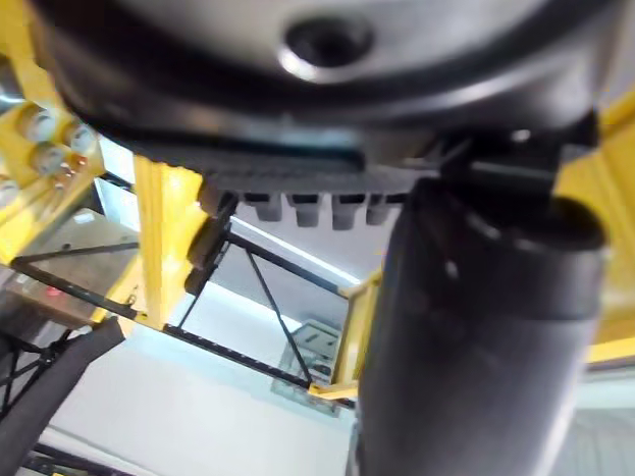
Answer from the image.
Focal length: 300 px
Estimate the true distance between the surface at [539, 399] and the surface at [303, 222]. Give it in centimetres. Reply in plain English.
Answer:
The Euclidean distance from the surface at [539, 399] to the surface at [303, 222] measures 8.1 centimetres.
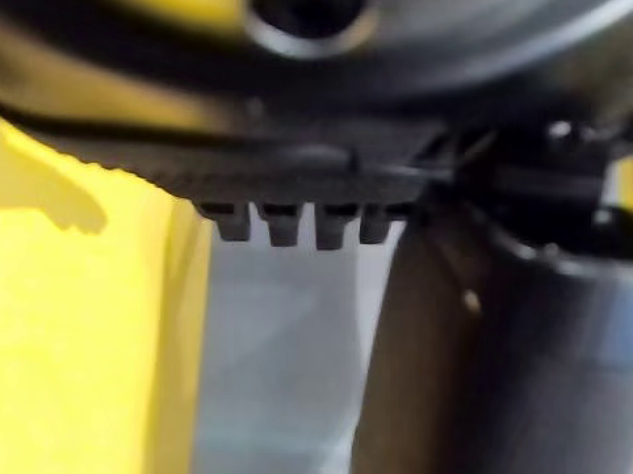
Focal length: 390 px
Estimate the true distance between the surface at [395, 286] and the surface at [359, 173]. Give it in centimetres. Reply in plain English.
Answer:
The Euclidean distance from the surface at [395, 286] to the surface at [359, 173] measures 2.2 centimetres.
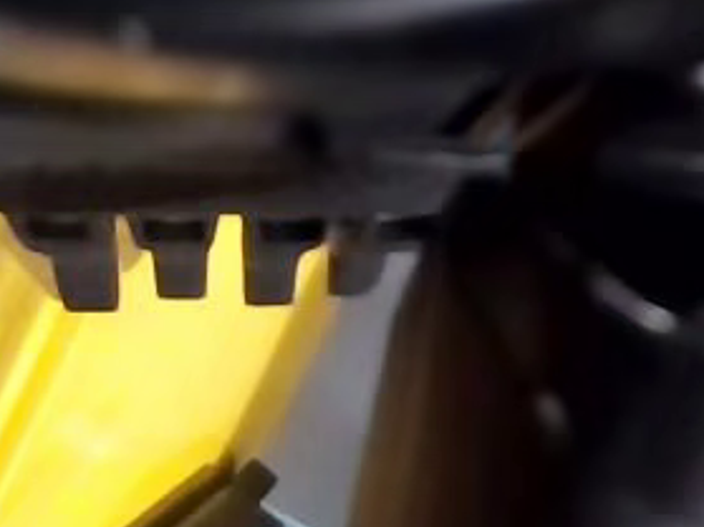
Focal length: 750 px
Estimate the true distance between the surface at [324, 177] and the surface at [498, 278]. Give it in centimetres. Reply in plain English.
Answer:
The Euclidean distance from the surface at [324, 177] to the surface at [498, 278] measures 2.1 centimetres.
